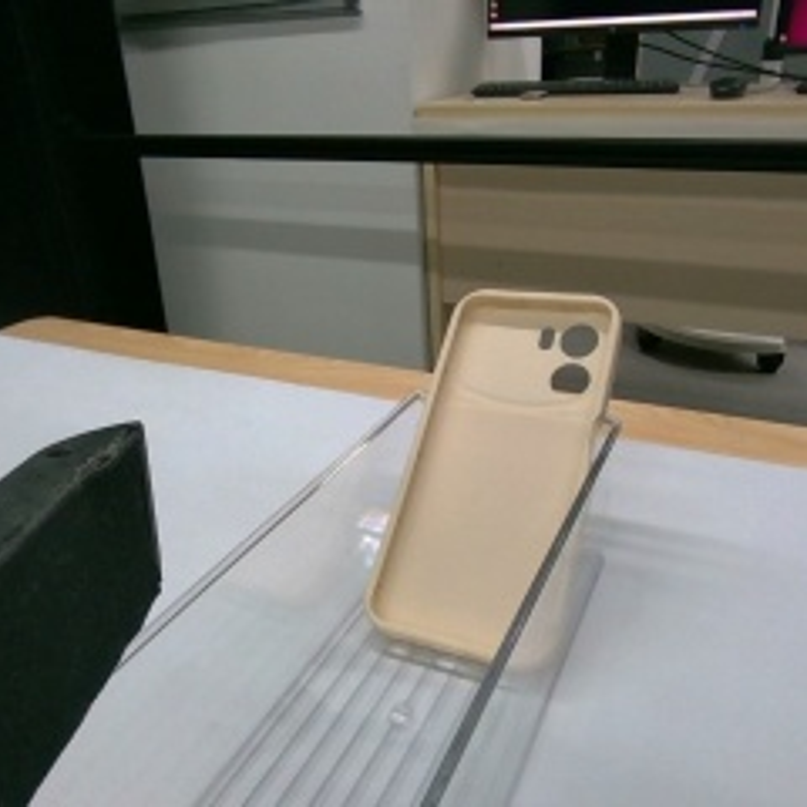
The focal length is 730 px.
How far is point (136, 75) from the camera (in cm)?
167.7
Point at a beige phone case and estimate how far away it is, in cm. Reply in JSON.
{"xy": [502, 452], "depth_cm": 32.4}
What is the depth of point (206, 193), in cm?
174.5
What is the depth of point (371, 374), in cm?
60.6
